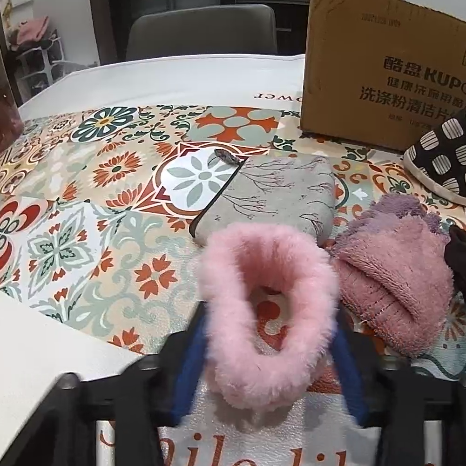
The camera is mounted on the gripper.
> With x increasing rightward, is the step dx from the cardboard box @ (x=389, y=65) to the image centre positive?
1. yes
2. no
2.
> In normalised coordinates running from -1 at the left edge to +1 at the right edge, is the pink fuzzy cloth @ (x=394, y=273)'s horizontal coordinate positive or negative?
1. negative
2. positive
2.
